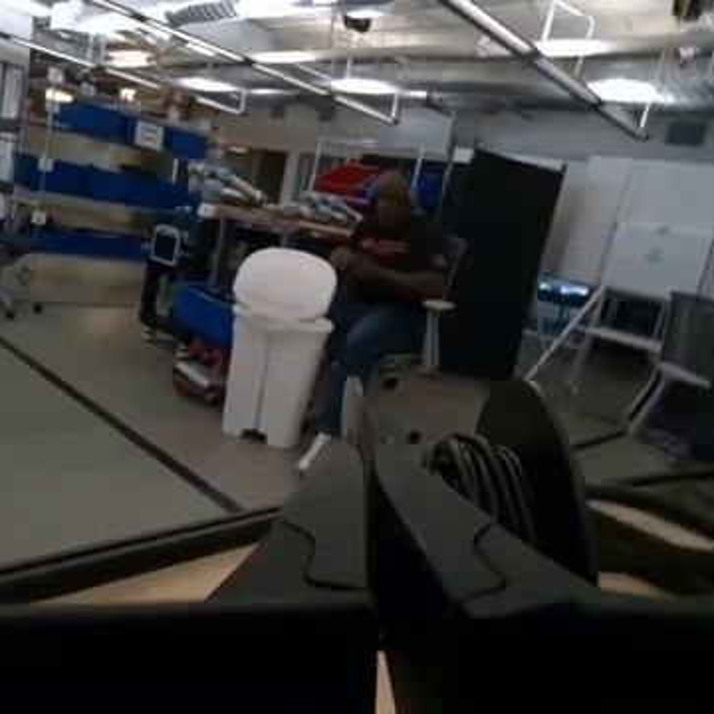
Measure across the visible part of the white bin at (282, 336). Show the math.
Physical span ≈ 40.8 cm
Opposite edges: (233, 344), (322, 352)
Span in pixels = √((322 - 233)² + (352 - 344)²) = 89 px
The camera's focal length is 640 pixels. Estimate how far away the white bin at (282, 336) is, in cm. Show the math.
Distance = focal length · physical span / span in pixels = 640 · 40.8 / 89 = 293.4 cm
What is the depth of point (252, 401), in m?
2.928
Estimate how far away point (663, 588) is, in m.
0.557
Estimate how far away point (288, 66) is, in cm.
541.1
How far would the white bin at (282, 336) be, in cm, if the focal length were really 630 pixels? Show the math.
Distance = focal length · physical span / span in pixels = 630 · 40.8 / 89 = 288.8 cm
